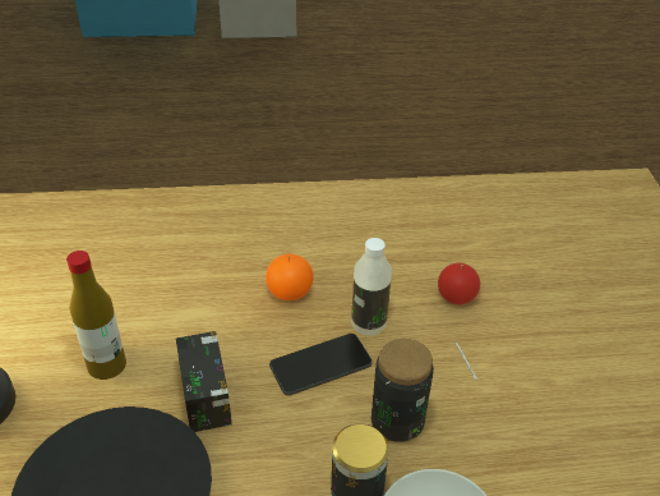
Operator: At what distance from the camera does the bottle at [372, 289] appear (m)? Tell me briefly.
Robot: About 1.222 metres from the camera.
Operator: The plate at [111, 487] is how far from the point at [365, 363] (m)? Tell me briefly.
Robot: Just about 0.419 metres.
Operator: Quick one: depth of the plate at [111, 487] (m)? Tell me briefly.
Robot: Close to 1.076 metres.
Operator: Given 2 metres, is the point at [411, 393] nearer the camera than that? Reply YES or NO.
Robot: YES
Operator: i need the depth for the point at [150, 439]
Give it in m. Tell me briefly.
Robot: Roughly 1.129 metres.
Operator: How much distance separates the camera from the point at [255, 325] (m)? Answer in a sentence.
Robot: The depth is 1.308 metres.
